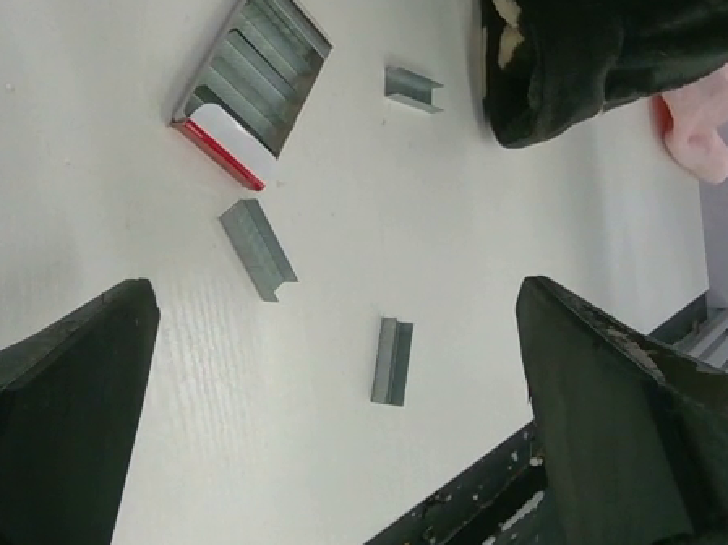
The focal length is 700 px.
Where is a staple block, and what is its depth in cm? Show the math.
Pixel: (245, 223)
Opposite edges: (235, 205), (278, 285)
Size in the image = √((278 − 235)² + (285 − 205)²) = 91 px
Real size ≈ 3.4 cm
Distance = focal length × real size ÷ size in the image = 700 × 3.4 ÷ 91 = 26.2 cm
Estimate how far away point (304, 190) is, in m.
0.272
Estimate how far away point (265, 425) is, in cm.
25.1
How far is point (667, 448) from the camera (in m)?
0.082
